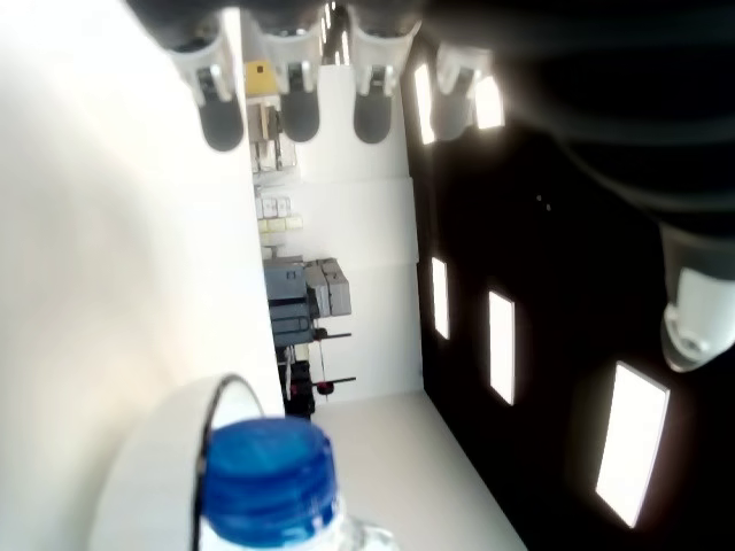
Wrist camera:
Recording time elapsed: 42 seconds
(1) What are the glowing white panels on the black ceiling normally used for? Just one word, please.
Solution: Lighting
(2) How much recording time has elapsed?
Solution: The elapsed recording time is 42 seconds.
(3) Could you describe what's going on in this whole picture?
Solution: The view is turned on its side and shows an indoor room with white walls, a black ceiling and bright light panels. Dark robotic fingers with grey tips reach in from the top and right edges, and a clear bottle with a blue top is near the bottom beside a round white object with a dark rim. Grey cases and other equipment can be seen in the background.
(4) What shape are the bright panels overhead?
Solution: Rectangular
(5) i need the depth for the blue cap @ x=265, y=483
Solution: From the look of it, the blue cap @ x=265, y=483 is 7.7cm from the camera.
